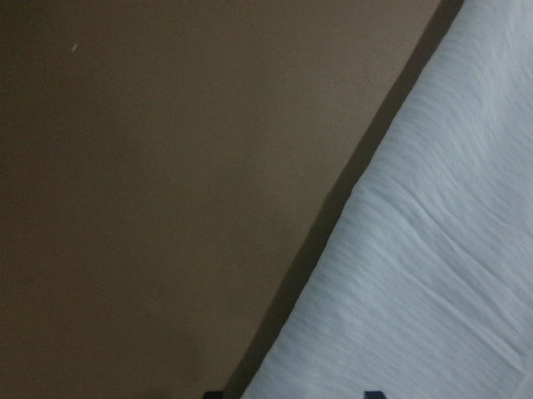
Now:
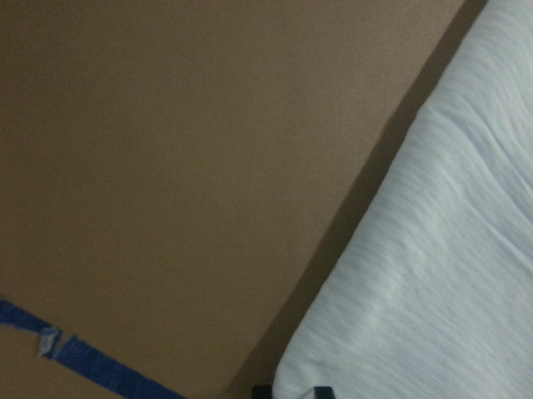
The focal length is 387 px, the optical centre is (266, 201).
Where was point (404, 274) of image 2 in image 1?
[347, 342]
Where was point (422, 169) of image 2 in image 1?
[357, 246]
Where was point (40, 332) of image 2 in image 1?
out of view
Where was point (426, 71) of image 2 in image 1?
[356, 157]
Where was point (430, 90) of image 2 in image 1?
[361, 173]
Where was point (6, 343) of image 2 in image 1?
out of view
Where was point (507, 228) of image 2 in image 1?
[443, 289]
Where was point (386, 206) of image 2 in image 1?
[325, 282]
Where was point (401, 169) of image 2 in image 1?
[337, 248]
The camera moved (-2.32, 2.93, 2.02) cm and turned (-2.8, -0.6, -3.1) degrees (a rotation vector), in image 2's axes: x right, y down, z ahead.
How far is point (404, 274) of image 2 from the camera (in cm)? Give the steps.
Match in image 1: (347, 342)
Lens distortion: small
Corrected for the turn = (347, 342) rotated by (2.8, 0.6, 3.1) degrees = (343, 325)
Shift in x = 343 - 404 = -61 px
Pixels from centre = 343 - 266 = 77 px
Depth = (focal length × move right - pixels from centre × move ahead) / shift = (387 × (-2.32) - 77 × 2.02) / (-61) = (-897.84 - 155.54) / (-61) = -1053.38 / (-61) = 17.3 cm
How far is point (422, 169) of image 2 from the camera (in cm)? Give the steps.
Match in image 1: (357, 246)
Lens distortion: small
Corrected for the turn = (357, 246) rotated by (2.8, 0.6, 3.1) degrees = (359, 232)
Shift in x = 359 - 422 = -63 px
Pixels from centre = 359 - 266 = 93 px
Depth = (focal length × move right - pixels from centre × move ahead) / shift = (387 × (-2.32) - 93 × 2.02) / (-63) = (-897.84 - 187.86) / (-63) = -1085.7 / (-63) = 17.2 cm
